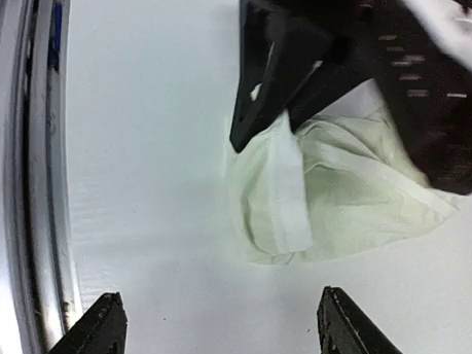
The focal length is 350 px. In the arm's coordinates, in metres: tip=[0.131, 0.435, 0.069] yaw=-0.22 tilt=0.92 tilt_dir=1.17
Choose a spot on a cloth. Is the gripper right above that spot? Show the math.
Cloth: pixel (331, 191)
Spot straight below the gripper: (188, 302)
Error right in the picture ≈ 0.075 m
Error up in the picture ≈ 0.055 m
Picture right, in the arm's axes = (cos(yaw), sin(yaw)) = (cos(-0.22), sin(-0.22)) = (0.976, -0.218)
Picture up, in the arm's axes = (-sin(yaw), cos(yaw)) = (0.218, 0.976)
Move = error right · picture right + error up · picture up = 0.075 · (0.976, -0.218) + 0.055 · (0.218, 0.976) = (0.085, 0.037) m
Target = tip + move = (0.131, 0.435) + (0.085, 0.037) = (0.216, 0.472) m
Length of the move = √(0.085² + 0.037²) = 0.093 m
Lined up (within 0.02 m)? 0.093 ≥ 0.02, so no
